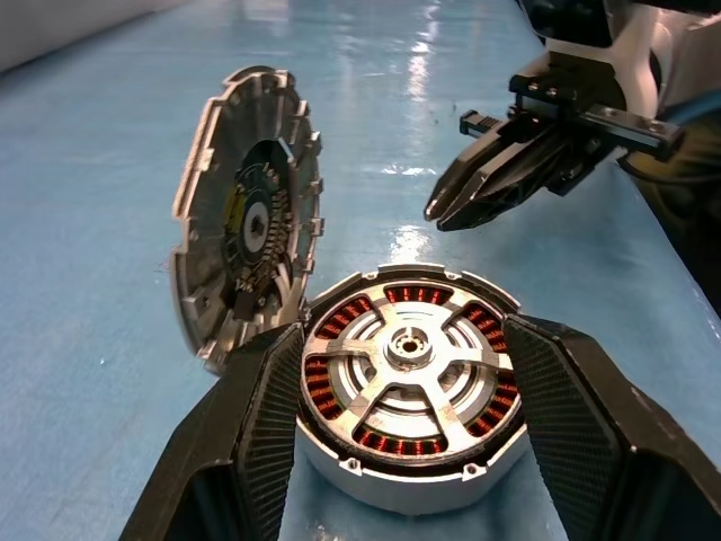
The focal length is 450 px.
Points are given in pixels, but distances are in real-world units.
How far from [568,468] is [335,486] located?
0.103m

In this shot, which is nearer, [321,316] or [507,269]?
[321,316]

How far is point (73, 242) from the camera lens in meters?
0.266

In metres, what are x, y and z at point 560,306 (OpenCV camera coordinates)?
(0.094, 0.013, 0.215)

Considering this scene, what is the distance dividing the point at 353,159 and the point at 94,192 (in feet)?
0.613

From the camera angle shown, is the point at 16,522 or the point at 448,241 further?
the point at 448,241

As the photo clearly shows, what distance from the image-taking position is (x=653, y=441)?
0.062 metres

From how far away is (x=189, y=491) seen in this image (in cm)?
6.1

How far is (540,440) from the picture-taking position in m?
0.088

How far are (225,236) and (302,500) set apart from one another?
0.099 m

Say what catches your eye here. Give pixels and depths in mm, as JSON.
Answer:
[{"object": "open lid", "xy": [242, 227], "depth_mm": 128}]

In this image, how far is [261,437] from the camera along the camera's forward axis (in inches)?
2.85

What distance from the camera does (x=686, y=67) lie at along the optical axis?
9.23 inches

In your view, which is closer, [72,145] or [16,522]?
[16,522]

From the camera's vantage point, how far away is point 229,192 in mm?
111

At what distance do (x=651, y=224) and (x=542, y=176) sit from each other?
0.108 meters

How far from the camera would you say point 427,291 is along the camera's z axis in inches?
7.26

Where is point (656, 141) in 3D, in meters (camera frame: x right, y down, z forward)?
(0.115, -0.055, 0.175)
